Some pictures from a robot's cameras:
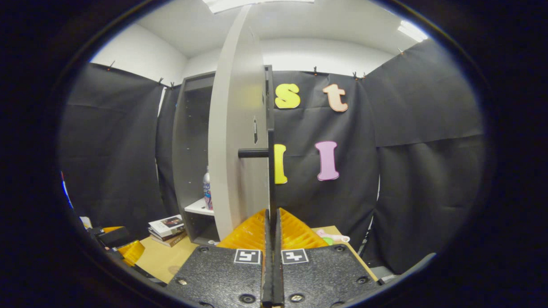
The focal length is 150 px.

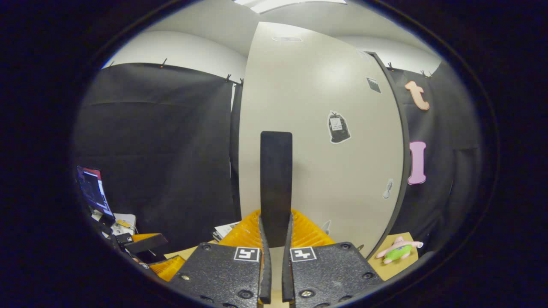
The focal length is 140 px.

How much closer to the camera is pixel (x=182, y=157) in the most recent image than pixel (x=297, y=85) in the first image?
53.9 centimetres

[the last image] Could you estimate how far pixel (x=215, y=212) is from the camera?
59.3 centimetres

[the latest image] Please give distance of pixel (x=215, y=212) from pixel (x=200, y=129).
46.7 centimetres

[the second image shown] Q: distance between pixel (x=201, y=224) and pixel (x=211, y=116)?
60.4 centimetres

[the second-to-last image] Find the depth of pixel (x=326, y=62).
101.6 centimetres

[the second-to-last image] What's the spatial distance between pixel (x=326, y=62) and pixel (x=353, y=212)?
147.9 centimetres

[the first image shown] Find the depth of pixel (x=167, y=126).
91.1 centimetres

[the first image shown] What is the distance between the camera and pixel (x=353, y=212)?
87.3 centimetres

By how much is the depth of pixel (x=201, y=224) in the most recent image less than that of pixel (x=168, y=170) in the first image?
36.1 centimetres

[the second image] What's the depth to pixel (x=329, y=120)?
14.6 centimetres

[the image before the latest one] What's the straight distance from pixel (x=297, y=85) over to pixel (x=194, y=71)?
132.5 centimetres

